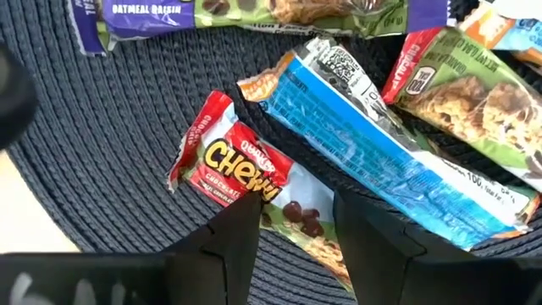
From the end effector fingertips to the red Chewy bar at pixel column 241, row 173 it is 1.0 in.
From the end effector fingertips to the blue bar at pixel column 364, row 145 it is 1.4 in.
